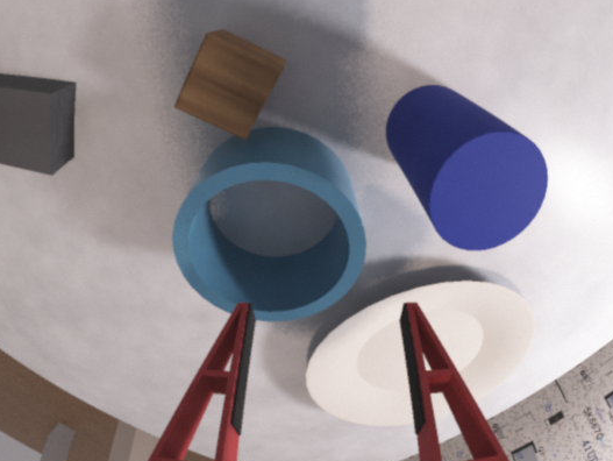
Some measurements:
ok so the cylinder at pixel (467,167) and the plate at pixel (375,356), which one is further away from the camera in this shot The plate is farther.
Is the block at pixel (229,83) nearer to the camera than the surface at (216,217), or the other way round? The block at pixel (229,83) is closest.
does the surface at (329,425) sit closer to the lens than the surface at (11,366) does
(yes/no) Yes.
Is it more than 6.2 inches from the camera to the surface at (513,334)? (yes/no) Yes.
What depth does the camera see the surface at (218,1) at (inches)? That's 5.9 inches.
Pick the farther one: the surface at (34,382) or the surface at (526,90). Probably the surface at (34,382).
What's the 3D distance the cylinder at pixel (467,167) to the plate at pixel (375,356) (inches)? It's about 8.3 inches.
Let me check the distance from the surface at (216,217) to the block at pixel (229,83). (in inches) Roughly 3.7 inches.
